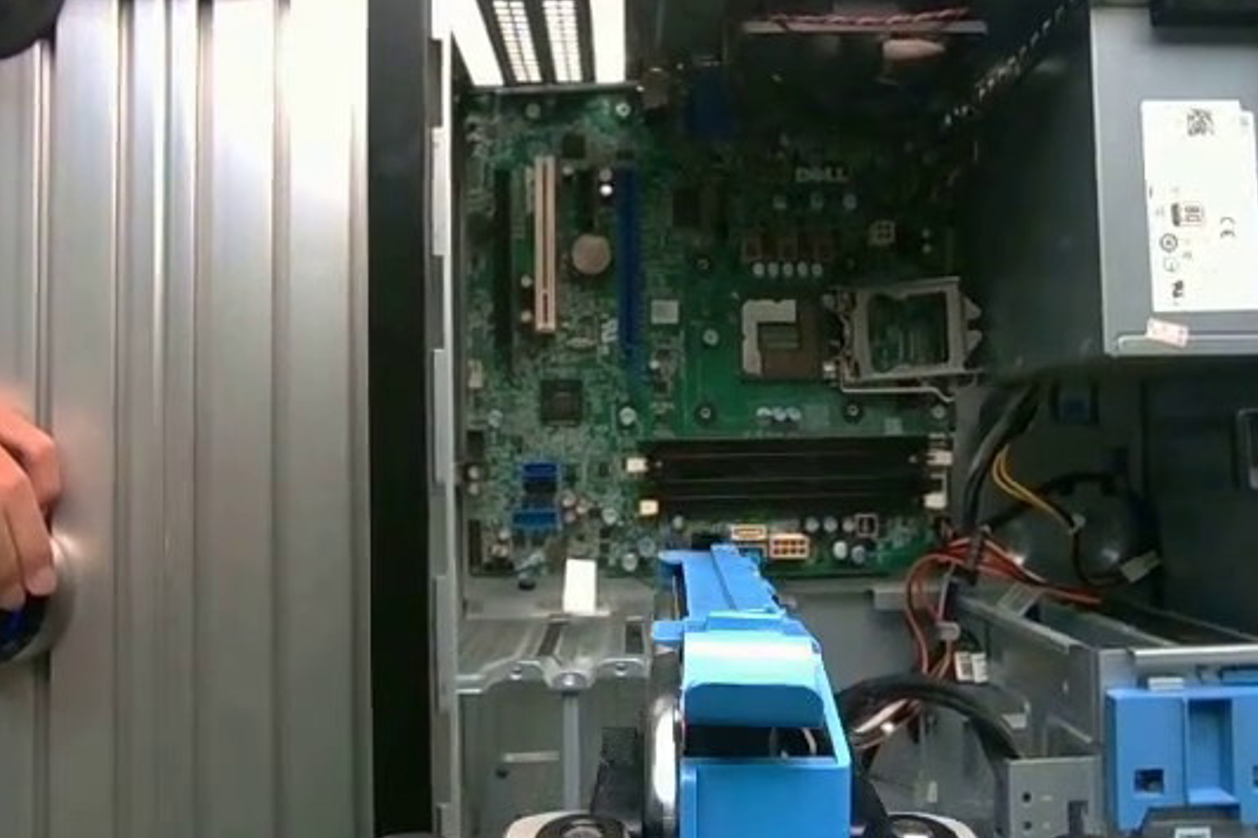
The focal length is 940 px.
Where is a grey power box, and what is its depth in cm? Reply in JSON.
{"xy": [1148, 211], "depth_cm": 33.6}
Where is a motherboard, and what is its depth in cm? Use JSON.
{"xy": [723, 336], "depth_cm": 46.9}
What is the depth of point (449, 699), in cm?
31.1
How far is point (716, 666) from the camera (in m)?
0.119
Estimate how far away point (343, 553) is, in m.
0.475
